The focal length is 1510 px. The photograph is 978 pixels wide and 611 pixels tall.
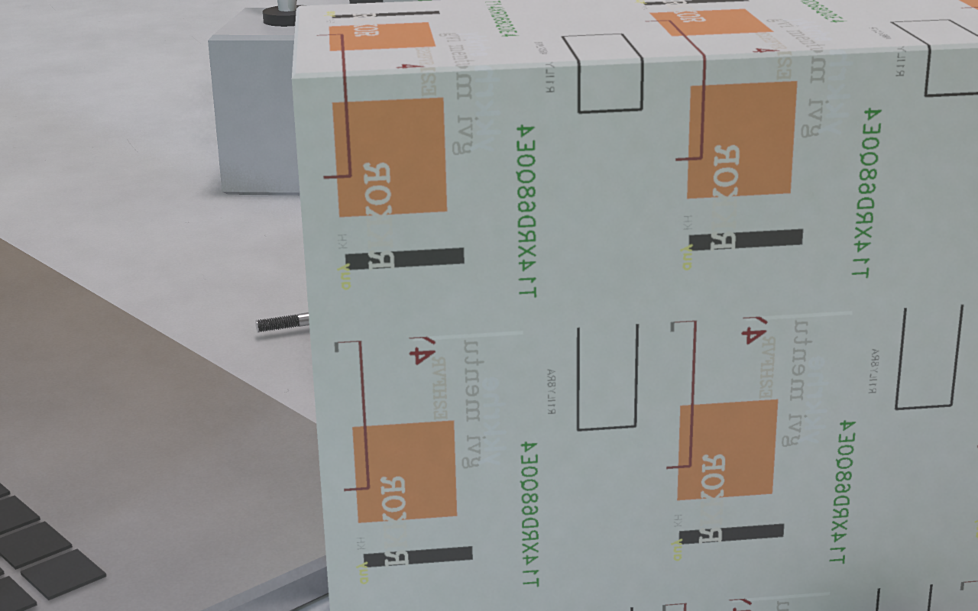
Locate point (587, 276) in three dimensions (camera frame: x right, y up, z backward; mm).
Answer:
(20, 6, -301)

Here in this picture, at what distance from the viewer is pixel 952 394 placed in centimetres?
32.0

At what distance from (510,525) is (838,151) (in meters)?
0.10

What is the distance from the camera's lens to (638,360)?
31.0cm

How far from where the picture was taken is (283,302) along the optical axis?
0.58 m

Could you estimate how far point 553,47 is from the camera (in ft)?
0.97

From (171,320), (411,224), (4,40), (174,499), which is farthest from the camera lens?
(4,40)

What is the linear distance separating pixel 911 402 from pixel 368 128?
12.9cm

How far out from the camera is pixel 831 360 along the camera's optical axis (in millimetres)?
314

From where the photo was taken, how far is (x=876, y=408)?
12.59 inches

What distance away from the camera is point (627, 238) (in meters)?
0.30

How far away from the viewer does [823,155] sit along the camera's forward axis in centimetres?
29.7

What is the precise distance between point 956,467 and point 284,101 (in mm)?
426

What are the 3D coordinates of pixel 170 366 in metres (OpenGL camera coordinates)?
(-0.106, -0.020, -0.504)

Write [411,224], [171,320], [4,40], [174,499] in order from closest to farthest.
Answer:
[411,224] → [174,499] → [171,320] → [4,40]

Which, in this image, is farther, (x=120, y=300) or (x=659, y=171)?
(x=120, y=300)

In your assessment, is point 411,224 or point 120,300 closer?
point 411,224

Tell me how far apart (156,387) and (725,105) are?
0.26 m

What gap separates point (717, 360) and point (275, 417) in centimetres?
19.5

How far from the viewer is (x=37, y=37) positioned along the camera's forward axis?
1.02m

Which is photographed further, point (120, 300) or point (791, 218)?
point (120, 300)

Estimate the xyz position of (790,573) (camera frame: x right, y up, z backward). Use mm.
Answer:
(66, -59, -334)

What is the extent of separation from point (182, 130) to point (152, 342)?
30.7cm
